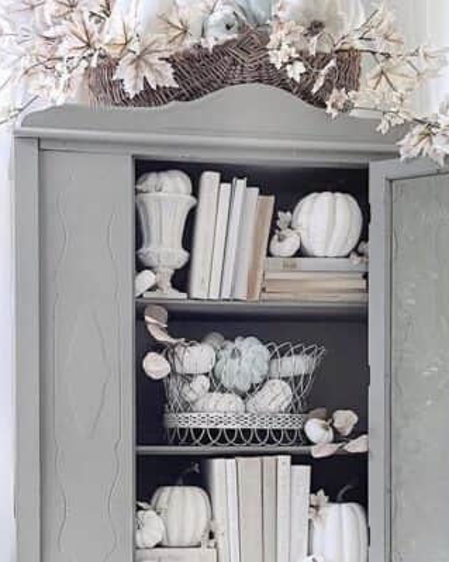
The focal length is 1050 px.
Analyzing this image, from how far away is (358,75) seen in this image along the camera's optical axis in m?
2.22

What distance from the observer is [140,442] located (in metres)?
2.25

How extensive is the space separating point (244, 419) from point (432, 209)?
56 centimetres

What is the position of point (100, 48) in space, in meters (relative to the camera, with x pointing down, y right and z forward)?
(-0.42, -0.23, 2.00)

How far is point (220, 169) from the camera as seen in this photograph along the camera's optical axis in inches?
88.6

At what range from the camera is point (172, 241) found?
2.10m

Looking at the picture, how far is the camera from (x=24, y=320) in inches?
76.3

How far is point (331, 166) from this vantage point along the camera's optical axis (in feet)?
7.15

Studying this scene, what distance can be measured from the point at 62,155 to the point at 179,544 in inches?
30.8

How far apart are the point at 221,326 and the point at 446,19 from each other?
84cm

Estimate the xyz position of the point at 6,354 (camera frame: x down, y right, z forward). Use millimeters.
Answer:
(150, -452, 2155)

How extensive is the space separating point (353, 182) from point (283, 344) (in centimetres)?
39

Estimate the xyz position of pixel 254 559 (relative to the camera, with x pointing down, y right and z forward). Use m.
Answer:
(0.55, 0.06, 2.04)

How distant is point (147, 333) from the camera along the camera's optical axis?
224 centimetres

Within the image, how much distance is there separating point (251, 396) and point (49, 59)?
0.77m

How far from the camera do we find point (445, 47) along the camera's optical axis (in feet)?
7.61

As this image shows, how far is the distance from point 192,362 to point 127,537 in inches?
14.9

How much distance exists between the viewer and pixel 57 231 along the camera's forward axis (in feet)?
6.52
